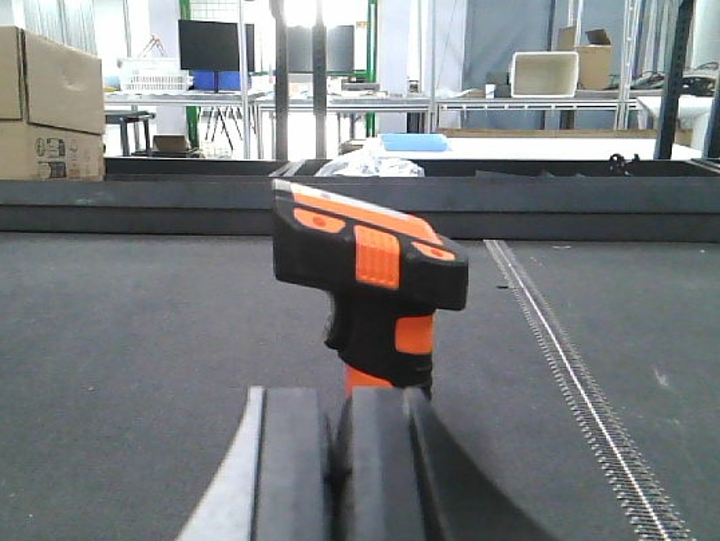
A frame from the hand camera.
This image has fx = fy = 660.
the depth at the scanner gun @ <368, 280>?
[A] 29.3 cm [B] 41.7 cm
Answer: [A] 29.3 cm
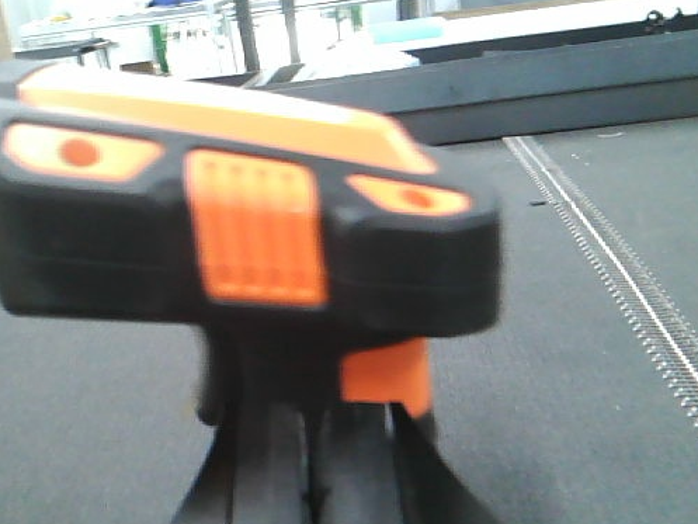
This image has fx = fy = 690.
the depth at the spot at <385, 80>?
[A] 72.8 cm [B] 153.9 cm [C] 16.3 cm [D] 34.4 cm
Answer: [A] 72.8 cm
